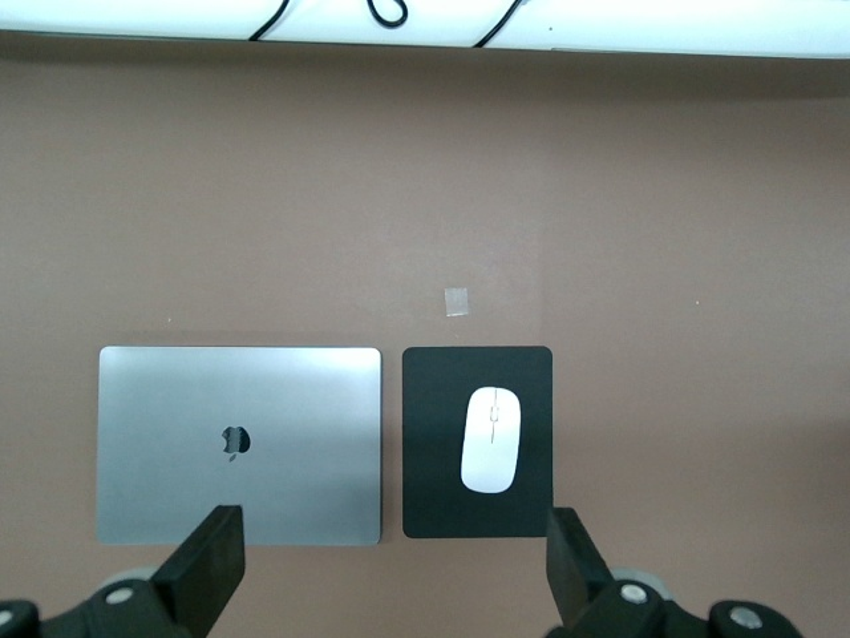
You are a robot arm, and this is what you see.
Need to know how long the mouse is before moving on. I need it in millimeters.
around 113 mm

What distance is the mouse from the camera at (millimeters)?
around 556 mm

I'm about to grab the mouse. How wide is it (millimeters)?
around 60 mm

